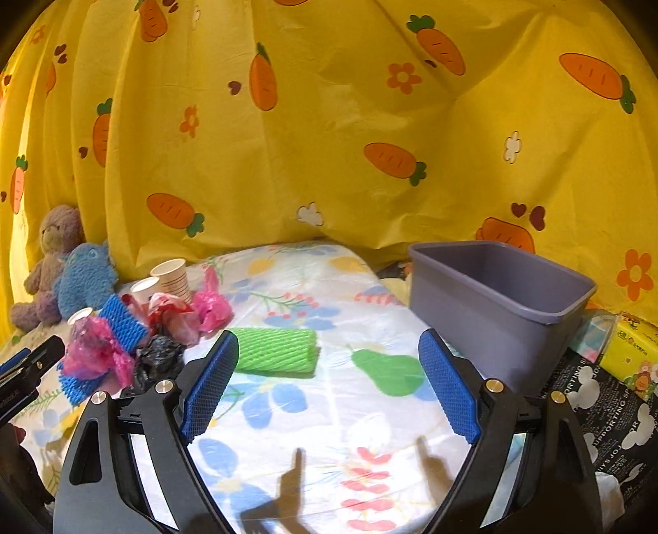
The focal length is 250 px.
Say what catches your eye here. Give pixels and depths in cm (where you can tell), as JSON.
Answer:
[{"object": "trash bunched mid-table", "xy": [161, 359], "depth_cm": 19.6}, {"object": "grey plastic bin", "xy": [494, 296], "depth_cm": 19.0}, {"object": "tissue pack", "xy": [633, 349]}]

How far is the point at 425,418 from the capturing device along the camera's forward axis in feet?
0.591

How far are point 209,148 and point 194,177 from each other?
0.297ft

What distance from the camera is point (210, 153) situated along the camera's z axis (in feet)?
1.552

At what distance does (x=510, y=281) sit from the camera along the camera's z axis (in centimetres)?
36.9

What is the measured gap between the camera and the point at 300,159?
49.5 centimetres

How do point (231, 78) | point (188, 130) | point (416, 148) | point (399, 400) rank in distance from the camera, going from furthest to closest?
1. point (416, 148)
2. point (188, 130)
3. point (231, 78)
4. point (399, 400)

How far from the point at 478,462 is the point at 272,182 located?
0.514 meters

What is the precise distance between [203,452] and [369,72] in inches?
28.29

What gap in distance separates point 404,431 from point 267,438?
11.5 cm

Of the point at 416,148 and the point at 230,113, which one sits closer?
the point at 230,113

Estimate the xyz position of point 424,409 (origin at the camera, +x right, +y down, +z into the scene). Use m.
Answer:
(0.086, 0.125, 0.189)

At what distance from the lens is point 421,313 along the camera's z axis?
0.319 meters

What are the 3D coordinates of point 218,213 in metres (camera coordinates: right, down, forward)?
(-0.254, -0.130, 0.550)

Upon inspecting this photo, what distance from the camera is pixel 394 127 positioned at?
20.92 inches

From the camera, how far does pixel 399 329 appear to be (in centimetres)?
30.2

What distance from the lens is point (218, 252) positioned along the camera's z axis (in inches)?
23.32

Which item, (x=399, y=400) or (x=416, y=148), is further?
(x=416, y=148)
